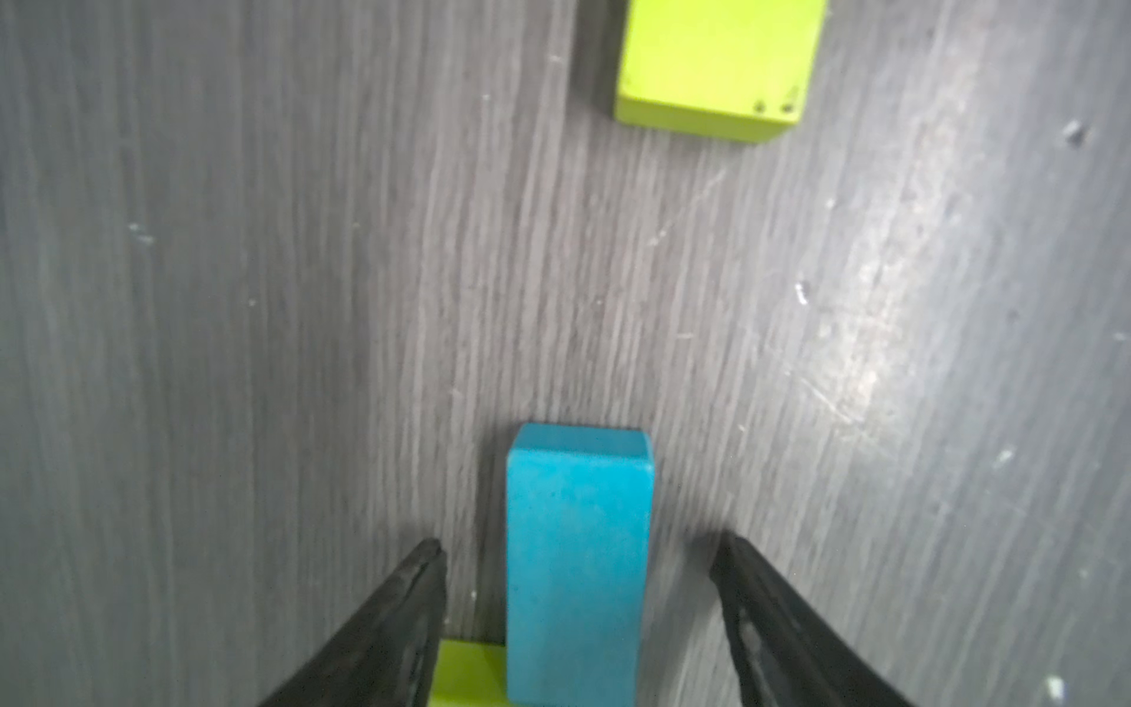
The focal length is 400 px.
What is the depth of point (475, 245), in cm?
8.1
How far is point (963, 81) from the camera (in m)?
0.070
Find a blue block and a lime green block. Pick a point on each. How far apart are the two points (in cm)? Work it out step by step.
Blue block: at (579, 472), depth ≈ 7.5 cm
Lime green block: at (716, 60), depth ≈ 6.0 cm
Gap in the image plane ≈ 6.7 cm
Depth gap = 7.5 - 6.0 = 1.5 cm
Distance = sqrt(gap in the image plane^2 + depth gap^2) = sqrt(6.7^2 + 1.5^2) = 6.9 cm
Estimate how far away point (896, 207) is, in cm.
7.5
